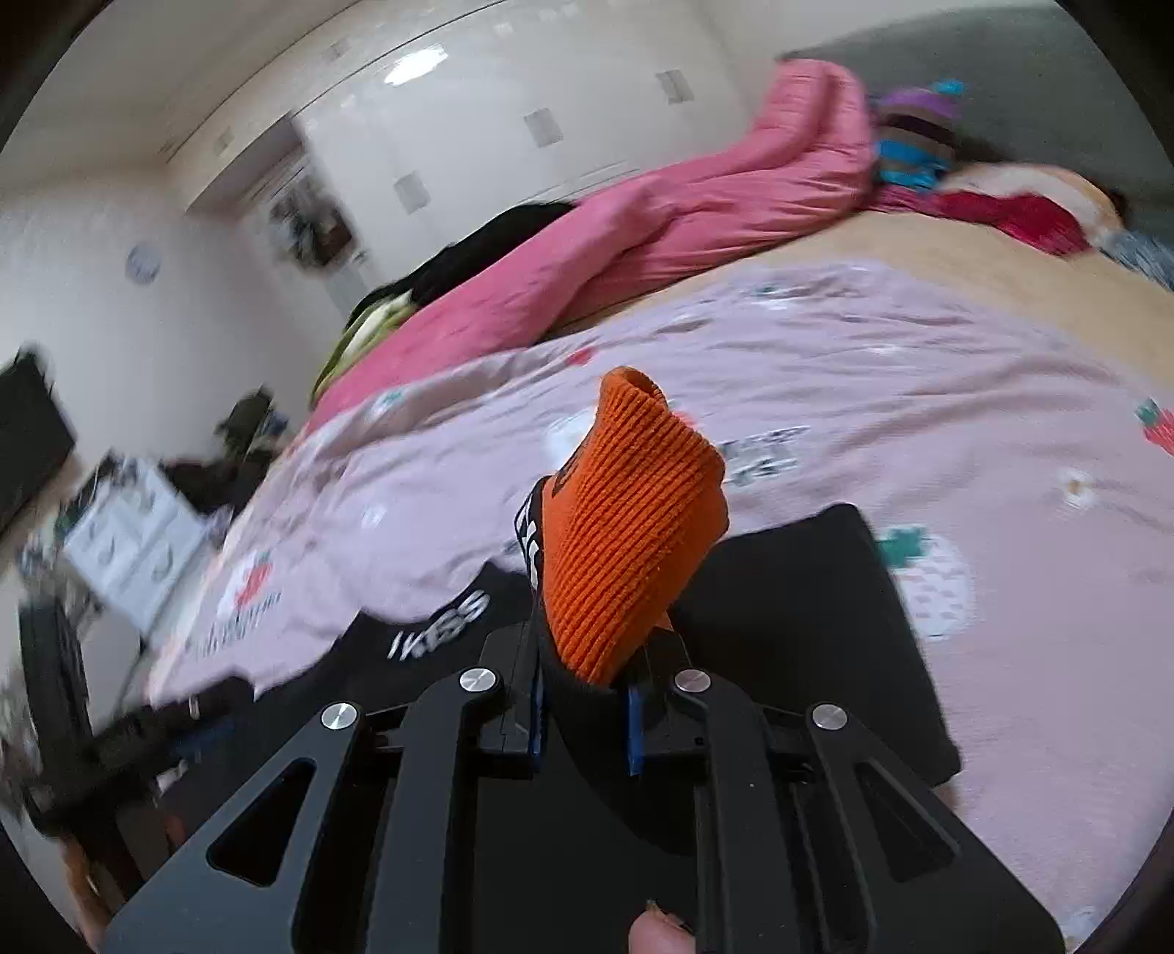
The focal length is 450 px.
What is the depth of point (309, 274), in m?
2.545
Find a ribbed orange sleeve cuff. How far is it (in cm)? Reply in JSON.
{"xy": [630, 529], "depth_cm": 8.3}
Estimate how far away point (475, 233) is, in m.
0.916
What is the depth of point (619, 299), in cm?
78.9
